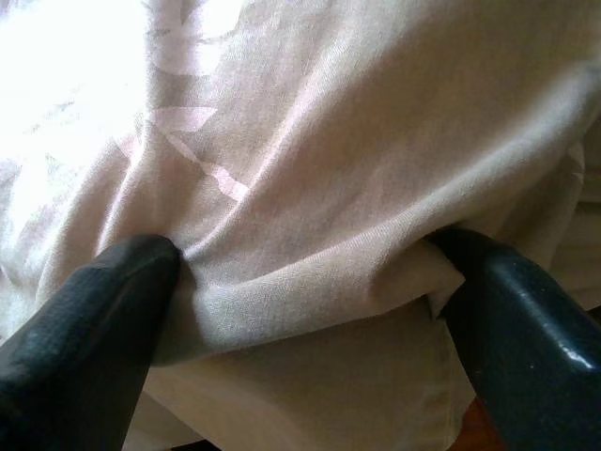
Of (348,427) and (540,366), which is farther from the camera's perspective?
(348,427)

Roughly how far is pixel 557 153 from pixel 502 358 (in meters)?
0.041

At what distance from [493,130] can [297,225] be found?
44mm

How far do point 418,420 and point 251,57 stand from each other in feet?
0.334

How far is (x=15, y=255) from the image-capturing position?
0.362ft

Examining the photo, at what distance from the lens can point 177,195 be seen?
0.300ft

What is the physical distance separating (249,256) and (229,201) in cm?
1.4

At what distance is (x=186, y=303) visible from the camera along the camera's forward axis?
0.089 m

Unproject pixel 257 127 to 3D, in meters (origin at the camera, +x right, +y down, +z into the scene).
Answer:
(-0.009, -0.021, 0.085)

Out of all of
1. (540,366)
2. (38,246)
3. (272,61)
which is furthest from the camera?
(38,246)

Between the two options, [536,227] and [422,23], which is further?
[536,227]

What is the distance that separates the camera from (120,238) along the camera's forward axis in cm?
9.3

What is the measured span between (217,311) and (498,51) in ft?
0.259

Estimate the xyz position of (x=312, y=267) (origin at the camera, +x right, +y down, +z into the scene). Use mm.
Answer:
(3, 10, 75)

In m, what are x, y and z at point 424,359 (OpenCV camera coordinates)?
(0.032, 0.036, 0.094)

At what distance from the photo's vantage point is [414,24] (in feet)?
0.224

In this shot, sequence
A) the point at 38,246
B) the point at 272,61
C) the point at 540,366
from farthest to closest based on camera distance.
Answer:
the point at 38,246 > the point at 272,61 > the point at 540,366

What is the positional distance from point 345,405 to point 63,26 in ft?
0.442

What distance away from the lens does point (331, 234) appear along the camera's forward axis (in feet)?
0.258

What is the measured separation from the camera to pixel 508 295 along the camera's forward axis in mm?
66

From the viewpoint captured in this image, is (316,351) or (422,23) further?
(316,351)

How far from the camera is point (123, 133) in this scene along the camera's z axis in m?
0.095

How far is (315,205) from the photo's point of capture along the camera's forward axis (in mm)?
79
